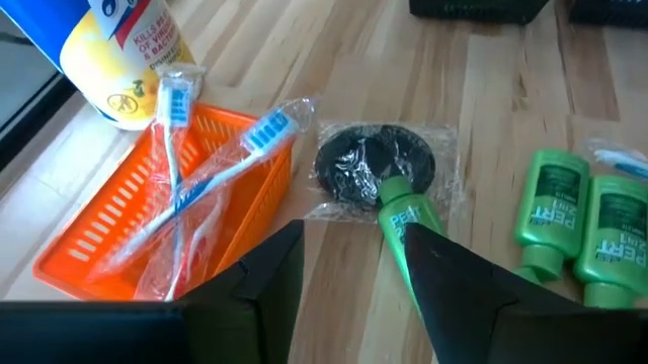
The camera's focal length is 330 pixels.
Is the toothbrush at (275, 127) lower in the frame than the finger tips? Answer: no
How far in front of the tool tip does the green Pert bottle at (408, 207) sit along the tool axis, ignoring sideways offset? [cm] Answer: 11.3 cm
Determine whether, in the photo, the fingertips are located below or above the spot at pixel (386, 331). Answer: above
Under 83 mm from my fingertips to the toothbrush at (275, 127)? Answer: no
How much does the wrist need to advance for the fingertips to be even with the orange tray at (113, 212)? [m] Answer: 0.114 m
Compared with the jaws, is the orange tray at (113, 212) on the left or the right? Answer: left
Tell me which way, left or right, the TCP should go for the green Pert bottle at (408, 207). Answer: right
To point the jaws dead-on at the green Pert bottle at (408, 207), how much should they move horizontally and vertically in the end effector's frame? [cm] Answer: right: 4.7 cm / down: 3.8 cm
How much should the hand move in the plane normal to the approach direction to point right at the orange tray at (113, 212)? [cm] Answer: left: 16.2 cm / down: 4.3 cm
